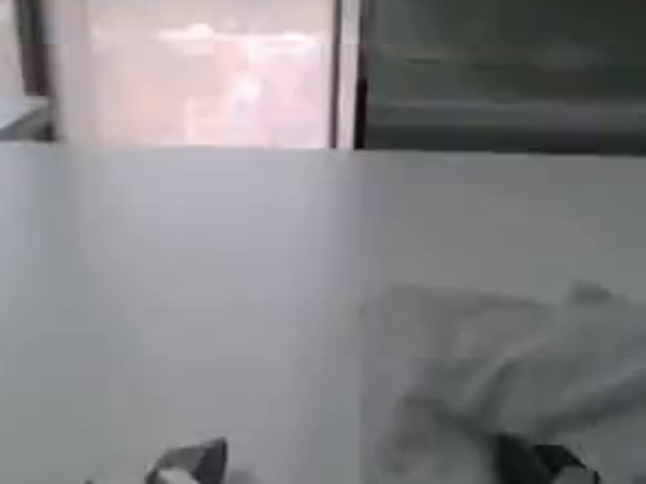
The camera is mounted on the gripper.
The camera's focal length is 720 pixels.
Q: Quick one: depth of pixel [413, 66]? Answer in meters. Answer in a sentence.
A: Pixel [413, 66] sits 1.406 m from the camera.
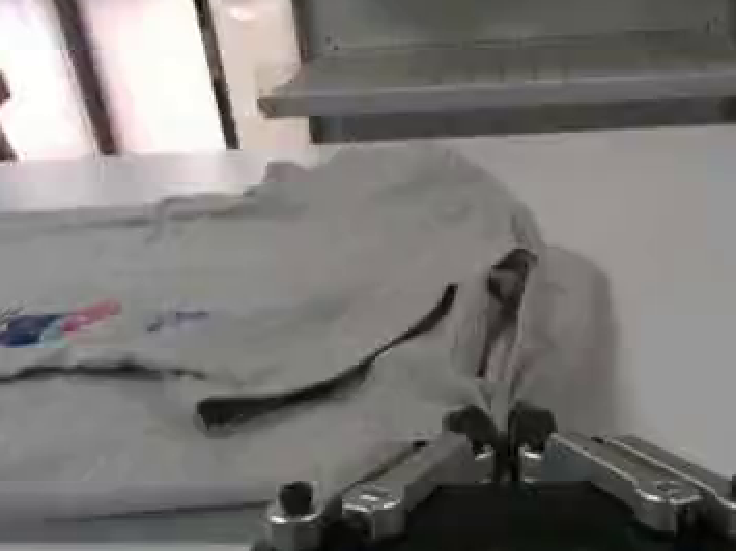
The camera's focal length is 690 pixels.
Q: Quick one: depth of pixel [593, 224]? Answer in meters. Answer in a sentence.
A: Pixel [593, 224] sits 0.435 m from the camera.
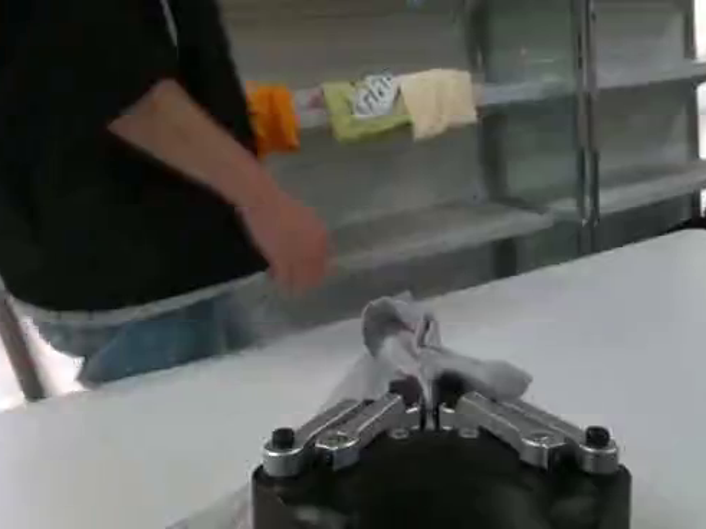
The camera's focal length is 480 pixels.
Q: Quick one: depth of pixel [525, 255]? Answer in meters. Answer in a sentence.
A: Pixel [525, 255] sits 1.685 m from the camera.
